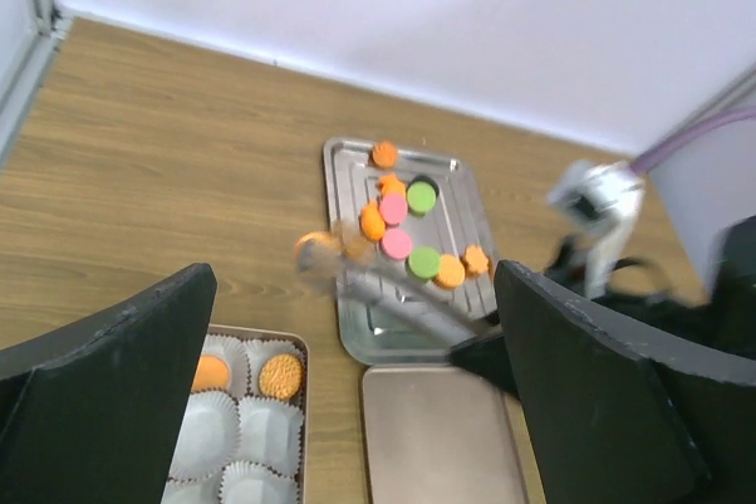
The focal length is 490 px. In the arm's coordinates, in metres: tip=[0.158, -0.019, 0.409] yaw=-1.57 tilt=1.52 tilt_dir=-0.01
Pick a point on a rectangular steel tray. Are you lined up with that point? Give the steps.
Rectangular steel tray: at (374, 337)
Going straight down, the gripper lands at: (218, 469)
Gap right in the image ≈ 0.159 m
Gap up in the image ≈ 0.155 m
Image right, in the arm's axes = (cos(yaw), sin(yaw)) = (cos(-1.57), sin(-1.57)) = (0.001, -1.000)
Image up, in the arm's axes = (-sin(yaw), cos(yaw)) = (1.000, 0.001)
Move = gap right × image right + gap up × image up = 0.159 × (0.001, -1.000) + 0.155 × (1.000, 0.001) = (0.155, -0.159) m
New position = tip + move = (0.158, -0.019) + (0.155, -0.159) = (0.313, -0.178) m
Distance to move = √(0.155² + (-0.159)²) = 0.222 m
Lined up (within 0.02 m)? 0.222 ≥ 0.02, so no
